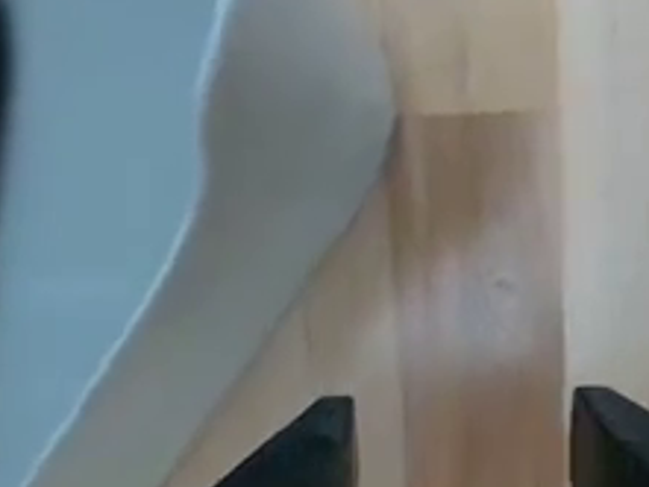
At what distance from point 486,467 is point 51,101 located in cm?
9.9

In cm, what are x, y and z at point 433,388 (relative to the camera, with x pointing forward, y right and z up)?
(15.0, 1.7, -2.3)

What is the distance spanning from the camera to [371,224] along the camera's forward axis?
155mm

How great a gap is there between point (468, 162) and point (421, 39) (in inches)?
0.86

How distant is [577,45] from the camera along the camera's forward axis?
0.483 ft

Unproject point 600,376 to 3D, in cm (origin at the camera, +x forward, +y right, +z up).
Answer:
(14.2, 4.2, -2.0)

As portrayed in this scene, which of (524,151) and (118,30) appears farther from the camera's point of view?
(118,30)

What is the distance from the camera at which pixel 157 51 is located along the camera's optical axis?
6.61 inches

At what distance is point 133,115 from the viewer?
0.553 feet

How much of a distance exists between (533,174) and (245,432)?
0.063 m

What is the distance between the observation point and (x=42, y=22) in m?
0.175

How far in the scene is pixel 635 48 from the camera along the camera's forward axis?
5.68 inches

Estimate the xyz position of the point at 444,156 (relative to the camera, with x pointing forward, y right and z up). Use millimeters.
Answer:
(152, 19, 14)

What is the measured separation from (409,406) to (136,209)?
5.8 cm

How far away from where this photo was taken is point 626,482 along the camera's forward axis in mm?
85

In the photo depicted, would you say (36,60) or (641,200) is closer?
(641,200)

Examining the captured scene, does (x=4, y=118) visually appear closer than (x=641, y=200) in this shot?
No

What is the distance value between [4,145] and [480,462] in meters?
0.102

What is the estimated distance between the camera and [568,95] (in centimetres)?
14.7

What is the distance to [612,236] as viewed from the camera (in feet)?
0.470
